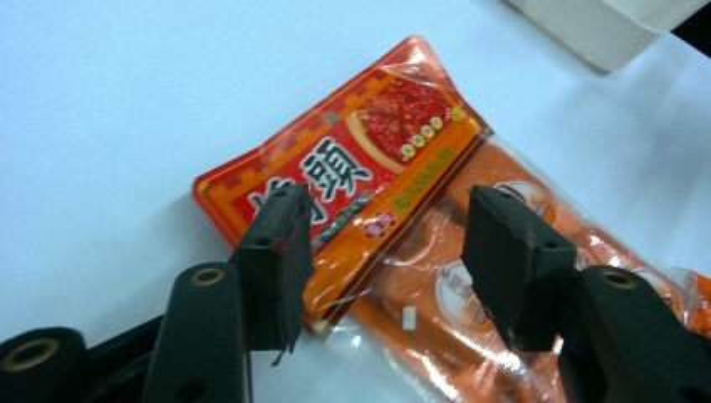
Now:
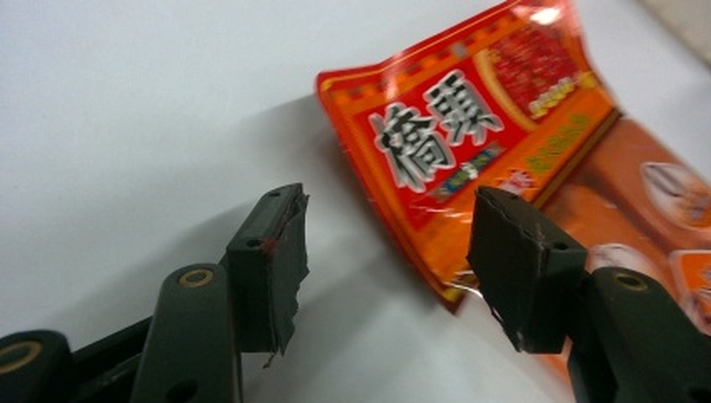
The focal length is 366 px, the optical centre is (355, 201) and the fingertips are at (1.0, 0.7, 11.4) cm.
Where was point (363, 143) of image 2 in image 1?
[241, 221]
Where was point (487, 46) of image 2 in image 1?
[357, 107]
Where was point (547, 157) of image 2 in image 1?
[410, 194]
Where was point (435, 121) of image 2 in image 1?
[310, 184]
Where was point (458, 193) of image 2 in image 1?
[328, 242]
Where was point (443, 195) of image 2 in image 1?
[316, 246]
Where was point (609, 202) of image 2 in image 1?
[461, 225]
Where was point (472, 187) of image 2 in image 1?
[340, 235]
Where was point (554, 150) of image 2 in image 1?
[417, 187]
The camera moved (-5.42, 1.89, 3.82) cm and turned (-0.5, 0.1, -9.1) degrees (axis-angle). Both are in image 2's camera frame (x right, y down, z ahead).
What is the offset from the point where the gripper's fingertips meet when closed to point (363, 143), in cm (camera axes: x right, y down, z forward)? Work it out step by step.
Match in image 1: (241, 221)
Lens distortion: small
Without the rotation = (241, 221) rotated by (0.5, -0.1, 9.1) degrees = (239, 199)
Disparity in x = 239 - 363 = -124 px
Pixels from centre = 239 - 355 = -116 px
Depth = (focal length * move right - pixels from centre * move ahead) / disparity = (366 * (-5.42) - (-116) * 3.82) / (-124) = (-1983.72 - (-443.12)) / (-124) = -1540.6 / (-124) = 12.4 cm
Right of the camera = (x - centre x) * depth / focal length = (363 - 355) * 12.4 / 366 = 0.3 cm
Down from the camera = (y - centre y) * depth / focal length = (143 - 201) * 12.4 / 366 = -2.0 cm
Offset = (right, down, depth) - fingertips = (0.3, -2.0, 12.4) - (1.0, 0.7, 11.4) = (-0.7, -2.7, 1.0) cm
Between the fingers? no
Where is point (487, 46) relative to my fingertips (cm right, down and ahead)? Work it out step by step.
Match in image 1: (357, 107)
Lens distortion: small
Without the rotation = (357, 107) rotated by (0.5, -0.1, 9.1) degrees = (371, 105)
Disparity in x = 371 - 487 = -116 px
Pixels from centre = 371 - 355 = 16 px
Depth = (focal length * move right - pixels from centre * move ahead) / disparity = (366 * (-5.42) - 16 * 3.82) / (-116) = (-1983.72 - 61.12) / (-116) = -2044.84 / (-116) = 17.6 cm
Right of the camera ≈ 6.4 cm
Down from the camera ≈ -7.6 cm
Offset = (right, down, depth) - fingertips = (6.4, -7.6, 17.6) - (1.0, 0.7, 11.4) = (5.4, -8.3, 6.2) cm
Between the fingers? no
